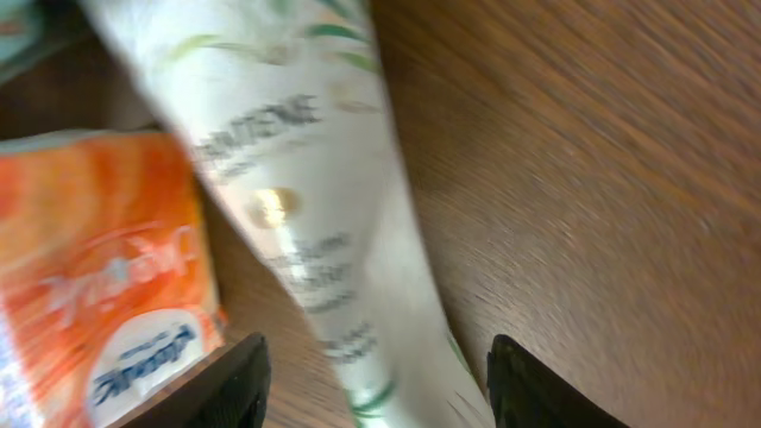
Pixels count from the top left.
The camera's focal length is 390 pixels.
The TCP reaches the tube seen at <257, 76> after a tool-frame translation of 0.023 metres to the left, 0.064 metres up and 0.008 metres forward.
